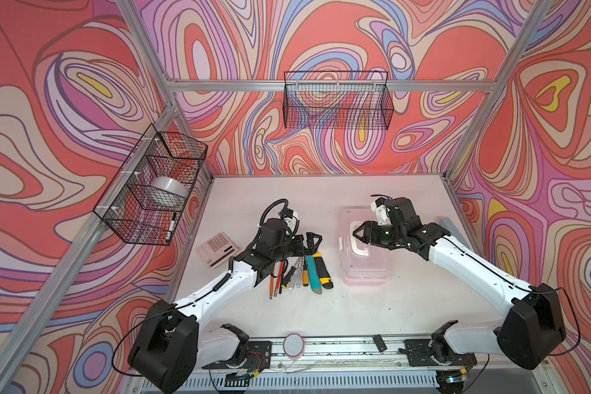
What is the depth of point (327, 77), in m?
0.933
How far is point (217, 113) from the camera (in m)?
1.024
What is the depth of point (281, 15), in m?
0.790
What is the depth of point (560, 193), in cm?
68.7
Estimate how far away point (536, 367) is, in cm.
41.4
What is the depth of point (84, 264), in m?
0.561
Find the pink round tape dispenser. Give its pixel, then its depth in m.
(294, 346), 0.715 m
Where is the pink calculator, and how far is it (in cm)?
(217, 249), 95.2 cm
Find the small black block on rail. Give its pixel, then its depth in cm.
(381, 346), 76.1 cm
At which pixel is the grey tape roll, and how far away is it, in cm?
(166, 184), 75.5 cm
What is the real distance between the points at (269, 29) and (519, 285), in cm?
94.9
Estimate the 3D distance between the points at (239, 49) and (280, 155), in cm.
46.0
